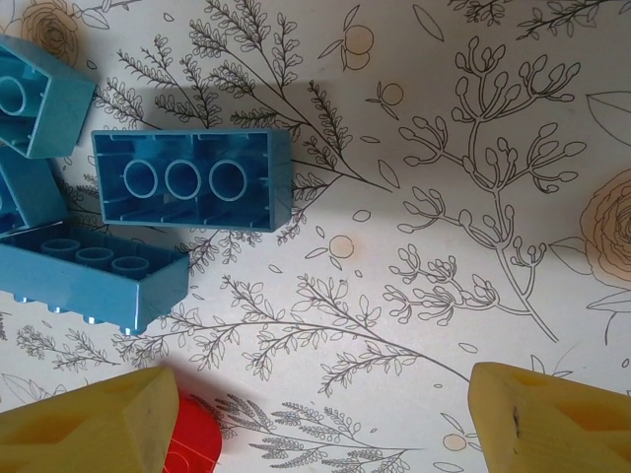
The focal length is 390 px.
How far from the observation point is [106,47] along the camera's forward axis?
0.471 ft

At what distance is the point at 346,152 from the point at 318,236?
0.032 metres

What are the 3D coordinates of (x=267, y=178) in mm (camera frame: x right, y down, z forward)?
(-16, -18, 121)

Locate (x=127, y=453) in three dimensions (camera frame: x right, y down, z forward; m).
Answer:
(-0.036, 0.041, 0.072)

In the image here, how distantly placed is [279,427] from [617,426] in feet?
0.434

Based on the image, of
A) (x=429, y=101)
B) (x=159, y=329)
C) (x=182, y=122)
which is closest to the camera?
(x=429, y=101)

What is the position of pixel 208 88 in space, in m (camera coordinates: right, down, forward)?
(-0.040, -0.053, 0.138)

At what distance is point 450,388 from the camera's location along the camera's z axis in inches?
5.71

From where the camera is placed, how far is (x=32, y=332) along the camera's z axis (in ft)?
0.619

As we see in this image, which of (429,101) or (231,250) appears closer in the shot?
(429,101)

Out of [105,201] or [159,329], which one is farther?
[159,329]

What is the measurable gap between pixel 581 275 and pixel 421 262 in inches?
2.01

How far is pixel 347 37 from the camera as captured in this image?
0.406 feet

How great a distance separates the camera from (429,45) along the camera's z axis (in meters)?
0.119

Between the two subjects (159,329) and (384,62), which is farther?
(159,329)

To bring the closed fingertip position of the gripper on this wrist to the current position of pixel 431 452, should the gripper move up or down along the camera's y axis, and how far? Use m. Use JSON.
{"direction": "down", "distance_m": 0.052}

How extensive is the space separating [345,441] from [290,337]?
52 mm

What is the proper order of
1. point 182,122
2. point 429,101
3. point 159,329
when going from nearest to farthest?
point 429,101, point 182,122, point 159,329

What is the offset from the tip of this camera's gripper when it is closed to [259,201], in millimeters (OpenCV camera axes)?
(-21, -47, 34)

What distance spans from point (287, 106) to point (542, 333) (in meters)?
0.118

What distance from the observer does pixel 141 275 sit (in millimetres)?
142

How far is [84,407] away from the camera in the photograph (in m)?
0.071

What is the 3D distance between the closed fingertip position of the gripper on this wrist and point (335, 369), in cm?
6.4

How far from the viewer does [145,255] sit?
0.510 feet

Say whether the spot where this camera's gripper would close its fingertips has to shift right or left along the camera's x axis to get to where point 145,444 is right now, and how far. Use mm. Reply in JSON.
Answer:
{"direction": "left", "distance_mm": 37}

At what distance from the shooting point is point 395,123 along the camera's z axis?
0.127 metres

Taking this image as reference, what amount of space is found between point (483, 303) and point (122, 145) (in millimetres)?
137
